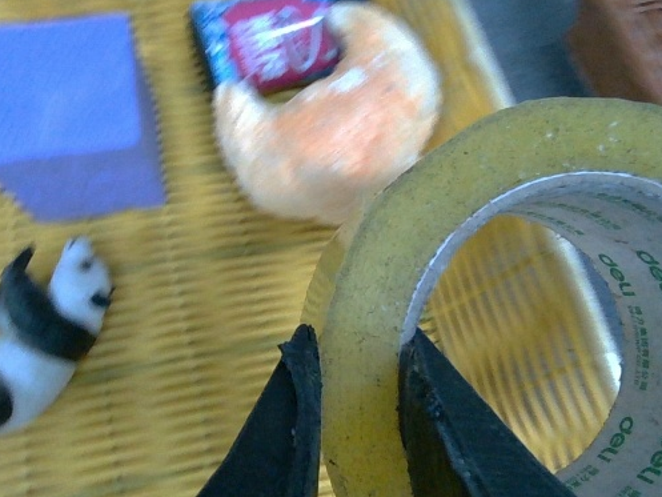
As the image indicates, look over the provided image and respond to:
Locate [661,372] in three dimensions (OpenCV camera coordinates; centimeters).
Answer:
(8.1, 3.1, 13.4)

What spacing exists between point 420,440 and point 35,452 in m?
0.186

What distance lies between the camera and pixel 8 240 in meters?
0.229

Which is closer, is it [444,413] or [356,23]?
[444,413]

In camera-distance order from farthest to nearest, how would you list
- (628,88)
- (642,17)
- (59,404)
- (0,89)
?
(642,17)
(628,88)
(59,404)
(0,89)

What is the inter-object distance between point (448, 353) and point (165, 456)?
0.130m

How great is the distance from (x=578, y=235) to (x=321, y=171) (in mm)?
104

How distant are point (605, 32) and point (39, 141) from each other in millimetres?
259

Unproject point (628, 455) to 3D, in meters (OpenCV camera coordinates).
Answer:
(0.072, 0.050, 0.131)

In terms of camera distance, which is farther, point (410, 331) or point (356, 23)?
point (356, 23)

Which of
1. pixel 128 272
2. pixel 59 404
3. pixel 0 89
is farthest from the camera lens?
pixel 128 272

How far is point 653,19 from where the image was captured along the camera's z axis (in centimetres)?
33.3

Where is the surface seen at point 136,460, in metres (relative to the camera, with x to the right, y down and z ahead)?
(-0.078, 0.085, 0.209)

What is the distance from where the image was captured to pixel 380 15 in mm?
225

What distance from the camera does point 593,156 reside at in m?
0.102

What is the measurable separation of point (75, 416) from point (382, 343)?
0.170 meters

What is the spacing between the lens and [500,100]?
225mm

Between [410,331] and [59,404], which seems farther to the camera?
[59,404]

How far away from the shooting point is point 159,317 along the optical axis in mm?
229

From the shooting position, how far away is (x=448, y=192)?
99mm

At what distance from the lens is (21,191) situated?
20.0 centimetres

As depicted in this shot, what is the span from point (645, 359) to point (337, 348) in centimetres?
9.1

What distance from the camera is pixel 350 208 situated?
223 mm
